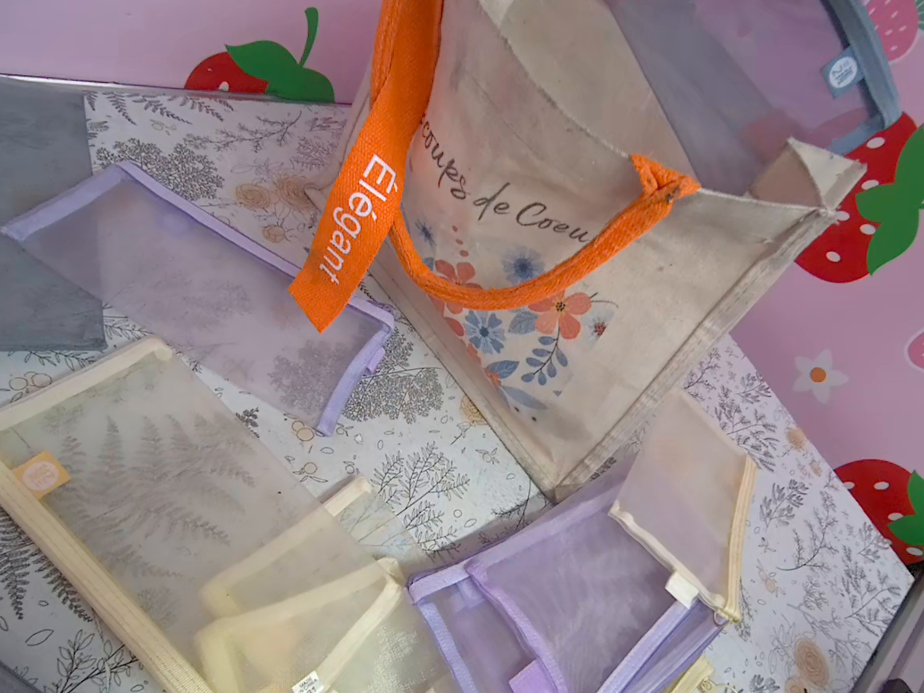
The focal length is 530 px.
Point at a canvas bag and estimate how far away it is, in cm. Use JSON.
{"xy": [566, 315], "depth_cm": 33.9}
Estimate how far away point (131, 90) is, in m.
0.454
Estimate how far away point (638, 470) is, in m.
0.457
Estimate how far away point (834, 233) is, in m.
0.606
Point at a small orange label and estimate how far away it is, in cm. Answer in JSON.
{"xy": [41, 474], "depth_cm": 28.6}
